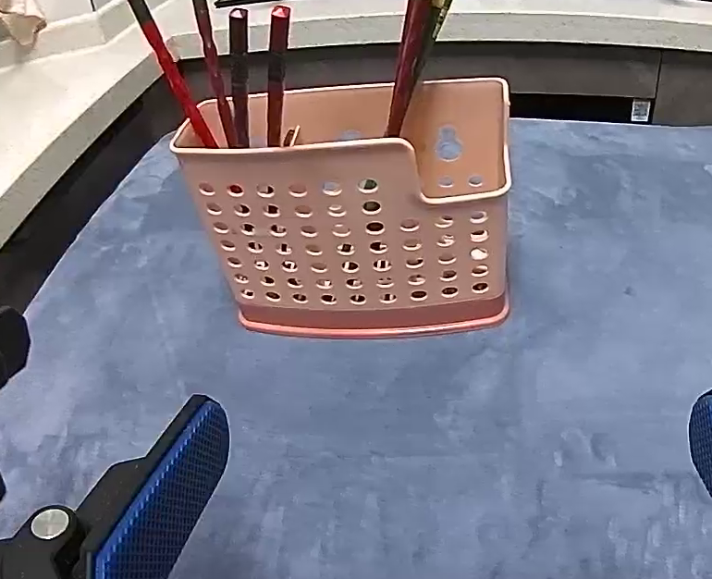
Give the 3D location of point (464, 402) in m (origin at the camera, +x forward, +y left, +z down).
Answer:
(0.329, -0.062, 0.067)

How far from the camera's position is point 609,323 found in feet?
1.134

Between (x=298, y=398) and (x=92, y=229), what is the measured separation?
0.302 metres

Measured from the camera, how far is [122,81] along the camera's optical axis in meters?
0.651

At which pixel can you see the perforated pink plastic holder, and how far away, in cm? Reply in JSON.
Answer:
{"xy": [356, 229], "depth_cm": 31.3}

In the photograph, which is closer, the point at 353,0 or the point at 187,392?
the point at 187,392

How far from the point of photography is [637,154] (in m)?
0.465

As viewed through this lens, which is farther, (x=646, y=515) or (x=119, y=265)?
(x=119, y=265)

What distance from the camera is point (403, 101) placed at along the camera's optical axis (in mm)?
300

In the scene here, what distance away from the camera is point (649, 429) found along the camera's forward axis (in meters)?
0.288

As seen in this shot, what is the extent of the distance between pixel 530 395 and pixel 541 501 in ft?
0.226

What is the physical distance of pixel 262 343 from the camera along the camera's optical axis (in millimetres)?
388

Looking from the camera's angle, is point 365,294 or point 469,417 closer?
point 469,417

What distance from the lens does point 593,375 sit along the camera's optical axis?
323mm

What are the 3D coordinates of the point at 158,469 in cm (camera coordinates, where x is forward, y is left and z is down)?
(9.6, 3.6, 3.2)

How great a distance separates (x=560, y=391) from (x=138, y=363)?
288mm

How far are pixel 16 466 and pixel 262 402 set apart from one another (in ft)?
0.642

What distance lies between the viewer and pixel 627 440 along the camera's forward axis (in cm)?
28.8
